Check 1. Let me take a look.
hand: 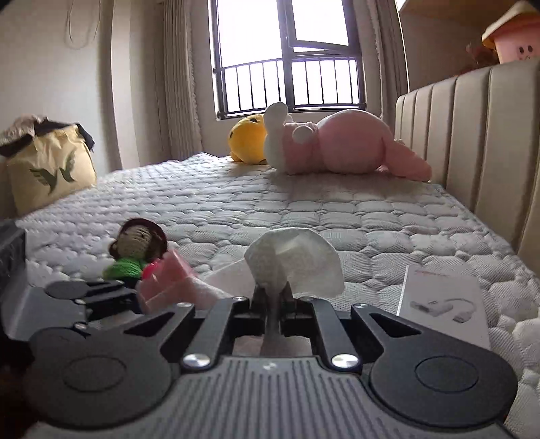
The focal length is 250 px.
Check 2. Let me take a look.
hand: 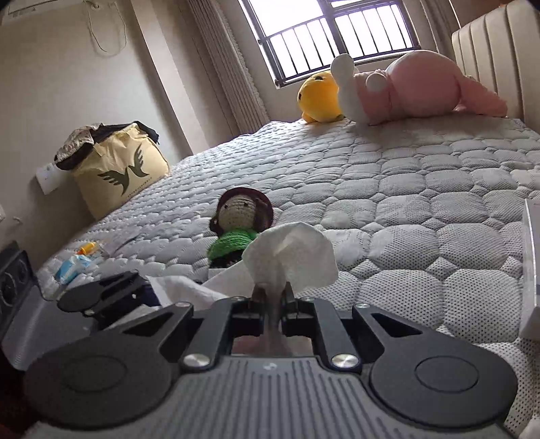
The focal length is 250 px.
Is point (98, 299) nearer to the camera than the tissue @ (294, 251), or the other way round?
The tissue @ (294, 251).

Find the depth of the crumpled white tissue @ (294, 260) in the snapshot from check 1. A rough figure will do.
13 cm.

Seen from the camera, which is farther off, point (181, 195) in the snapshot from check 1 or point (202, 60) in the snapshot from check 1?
Point (202, 60) in the snapshot from check 1.

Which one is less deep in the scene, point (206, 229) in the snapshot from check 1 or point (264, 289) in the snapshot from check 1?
Point (264, 289) in the snapshot from check 1.

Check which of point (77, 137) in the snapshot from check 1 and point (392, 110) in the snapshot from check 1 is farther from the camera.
Point (392, 110) in the snapshot from check 1.

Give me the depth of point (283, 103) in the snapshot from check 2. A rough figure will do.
221 cm.

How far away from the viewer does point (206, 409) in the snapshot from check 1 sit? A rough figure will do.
4 cm.

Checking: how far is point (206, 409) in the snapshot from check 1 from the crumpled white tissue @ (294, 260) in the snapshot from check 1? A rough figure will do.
9 cm.

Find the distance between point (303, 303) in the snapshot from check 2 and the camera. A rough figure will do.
10 cm.

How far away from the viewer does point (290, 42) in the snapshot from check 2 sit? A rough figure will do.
192 cm.

